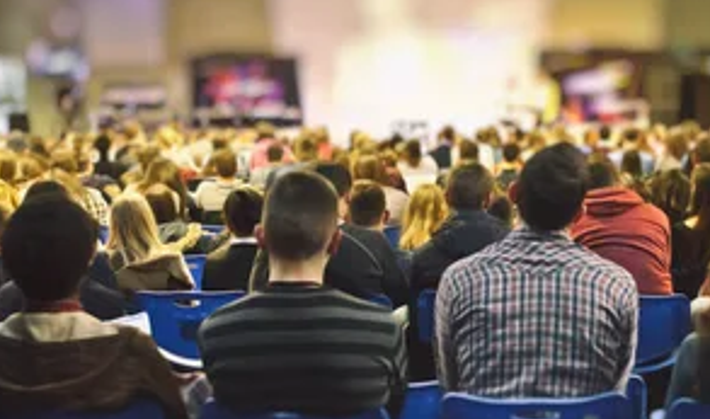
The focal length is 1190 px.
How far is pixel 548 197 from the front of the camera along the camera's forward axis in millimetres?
3406

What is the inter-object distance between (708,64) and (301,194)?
67.5 feet

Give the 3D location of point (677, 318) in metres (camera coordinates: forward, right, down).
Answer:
(4.56, 1.25, 0.42)

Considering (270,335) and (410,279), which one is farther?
(410,279)

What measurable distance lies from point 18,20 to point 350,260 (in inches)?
795

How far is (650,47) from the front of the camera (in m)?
23.3

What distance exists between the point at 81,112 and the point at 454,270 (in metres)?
20.5

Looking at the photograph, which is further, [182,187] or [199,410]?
[182,187]

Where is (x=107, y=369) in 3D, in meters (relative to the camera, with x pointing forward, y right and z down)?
(2.93, -0.60, 0.39)

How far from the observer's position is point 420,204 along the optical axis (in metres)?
5.86

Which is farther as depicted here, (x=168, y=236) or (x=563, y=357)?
(x=168, y=236)

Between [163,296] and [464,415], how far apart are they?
6.52 ft

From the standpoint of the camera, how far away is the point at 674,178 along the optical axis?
590 centimetres

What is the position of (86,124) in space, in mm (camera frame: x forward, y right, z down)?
(22729, -4991, -1570)

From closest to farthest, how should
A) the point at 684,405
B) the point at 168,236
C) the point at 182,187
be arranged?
the point at 684,405 → the point at 168,236 → the point at 182,187

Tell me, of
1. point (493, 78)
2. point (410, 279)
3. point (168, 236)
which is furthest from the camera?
point (493, 78)

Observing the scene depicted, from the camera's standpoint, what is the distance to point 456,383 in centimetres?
342

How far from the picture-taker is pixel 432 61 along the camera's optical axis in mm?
22287

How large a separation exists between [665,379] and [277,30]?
19.3 metres

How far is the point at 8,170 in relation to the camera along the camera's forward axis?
23.9ft

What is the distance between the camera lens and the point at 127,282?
5.15m

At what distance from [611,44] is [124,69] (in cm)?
947

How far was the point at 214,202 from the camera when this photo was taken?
28.1ft
